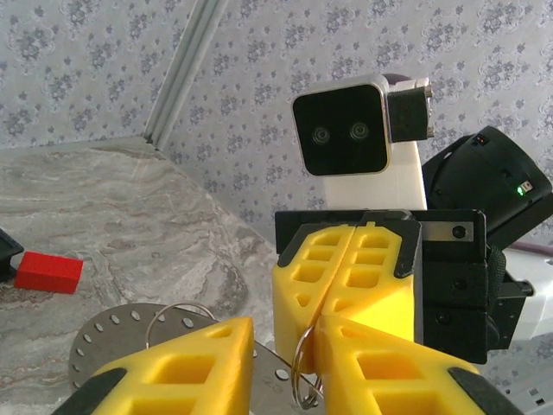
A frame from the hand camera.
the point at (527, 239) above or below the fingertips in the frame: above
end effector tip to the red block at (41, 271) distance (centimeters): 38.7
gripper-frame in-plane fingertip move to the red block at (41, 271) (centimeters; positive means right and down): (-26.9, 15.2)
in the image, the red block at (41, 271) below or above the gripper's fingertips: above
